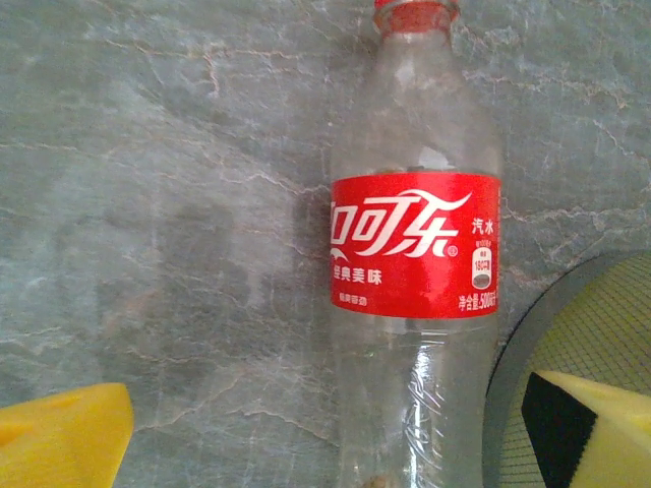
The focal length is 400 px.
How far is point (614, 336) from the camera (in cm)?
16.7
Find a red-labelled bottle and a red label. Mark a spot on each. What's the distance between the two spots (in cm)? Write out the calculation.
Red-labelled bottle: at (417, 167), depth ≈ 12.7 cm
Red label: at (414, 236), depth ≈ 12.4 cm
Gap in the image plane ≈ 2.2 cm
Depth gap = 12.7 - 12.4 = 0.3 cm
Total distance = √(gap in the image plane² + depth gap²) = √(2.2² + 0.3²) = 2.2 cm
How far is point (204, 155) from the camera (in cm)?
16.1
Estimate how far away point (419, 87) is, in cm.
14.4
